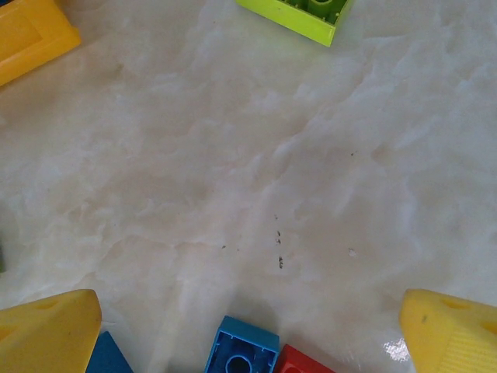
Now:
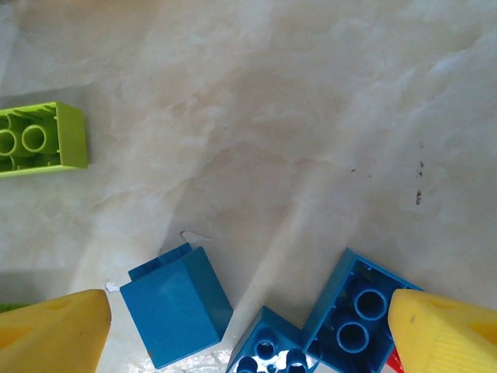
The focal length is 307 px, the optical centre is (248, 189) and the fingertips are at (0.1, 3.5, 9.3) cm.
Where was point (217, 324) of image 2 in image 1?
out of view
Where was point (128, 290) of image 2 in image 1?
out of view
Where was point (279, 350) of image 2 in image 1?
out of view
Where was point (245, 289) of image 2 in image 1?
[148, 363]
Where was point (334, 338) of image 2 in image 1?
out of view
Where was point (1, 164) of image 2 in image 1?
out of view
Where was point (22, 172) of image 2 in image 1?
out of view
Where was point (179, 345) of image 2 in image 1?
out of view
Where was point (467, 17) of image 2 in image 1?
[295, 107]
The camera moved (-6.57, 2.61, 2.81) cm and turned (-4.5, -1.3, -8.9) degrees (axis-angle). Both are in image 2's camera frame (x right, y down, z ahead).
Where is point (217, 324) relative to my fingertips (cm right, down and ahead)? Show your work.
Match in image 1: out of view, so can't triangulate
Estimated depth ≈ 13.1 cm
Right of the camera = (x − centre x) × depth ÷ focal length = (217 − 248) × 13.1 ÷ 307 = -1.3 cm
Down from the camera = (y − centre y) × depth ÷ focal length = (324 − 189) × 13.1 ÷ 307 = 5.8 cm
From the fingertips = (right, down, depth) − fingertips = (-1.3, 5.8, 13.1) − (0.1, 3.5, 9.3) = (-1.4, 2.3, 3.8) cm
Would the fingertips close on that exact spot? no
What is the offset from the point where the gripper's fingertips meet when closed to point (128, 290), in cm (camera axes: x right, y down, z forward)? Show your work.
Match in image 1: out of view, so can't triangulate
Estimated depth ≈ 13.0 cm
Right of the camera = (x − centre x) × depth ÷ focal length = (128 − 248) × 13.0 ÷ 307 = -5.1 cm
Down from the camera = (y − centre y) × depth ÷ focal length = (290 − 189) × 13.0 ÷ 307 = 4.3 cm
From the fingertips = (right, down, depth) − fingertips = (-5.1, 4.3, 13.0) − (0.1, 3.5, 9.3) = (-5.2, 0.8, 3.7) cm
Would the fingertips close on that exact spot? no
